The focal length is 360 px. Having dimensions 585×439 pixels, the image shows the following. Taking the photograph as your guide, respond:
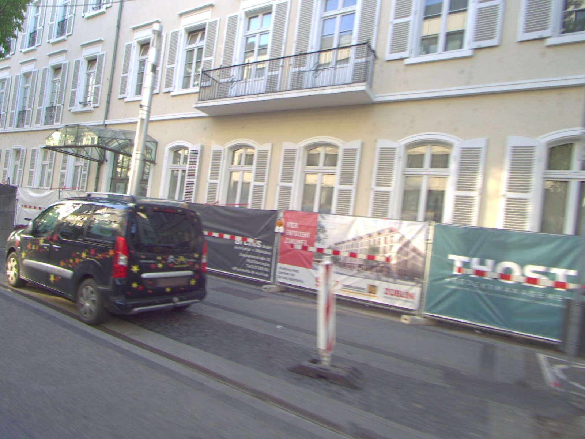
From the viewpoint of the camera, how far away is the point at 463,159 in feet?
26.1

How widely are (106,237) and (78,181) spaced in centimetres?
1269

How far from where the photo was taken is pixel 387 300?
771 cm

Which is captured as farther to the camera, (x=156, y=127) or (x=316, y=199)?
(x=156, y=127)

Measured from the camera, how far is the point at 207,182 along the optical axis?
1150 cm

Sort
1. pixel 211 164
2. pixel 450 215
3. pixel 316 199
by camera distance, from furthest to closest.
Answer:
pixel 211 164
pixel 316 199
pixel 450 215

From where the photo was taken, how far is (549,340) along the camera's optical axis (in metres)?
6.82

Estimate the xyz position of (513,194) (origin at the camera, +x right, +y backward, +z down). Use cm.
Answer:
(438, -743, -48)

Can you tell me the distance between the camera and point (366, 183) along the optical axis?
29.3 ft

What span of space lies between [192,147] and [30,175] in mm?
11044

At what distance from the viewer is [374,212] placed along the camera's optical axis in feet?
28.7

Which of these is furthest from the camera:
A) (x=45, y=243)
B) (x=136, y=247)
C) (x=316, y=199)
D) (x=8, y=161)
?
(x=8, y=161)

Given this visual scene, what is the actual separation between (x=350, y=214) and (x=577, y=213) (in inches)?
172

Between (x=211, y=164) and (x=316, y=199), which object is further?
(x=211, y=164)

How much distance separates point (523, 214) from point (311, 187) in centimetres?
485

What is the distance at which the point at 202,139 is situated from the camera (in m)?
11.8

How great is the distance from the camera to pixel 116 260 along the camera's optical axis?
15.4 ft

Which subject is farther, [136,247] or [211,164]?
[211,164]

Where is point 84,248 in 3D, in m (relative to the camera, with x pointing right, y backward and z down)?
(-2.98, -5.02, 0.40)

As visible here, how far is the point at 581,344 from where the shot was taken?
13.7ft

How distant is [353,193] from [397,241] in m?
1.81

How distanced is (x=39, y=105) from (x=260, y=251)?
50.9 feet

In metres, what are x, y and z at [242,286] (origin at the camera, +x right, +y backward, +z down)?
(-1.26, -9.02, 1.63)
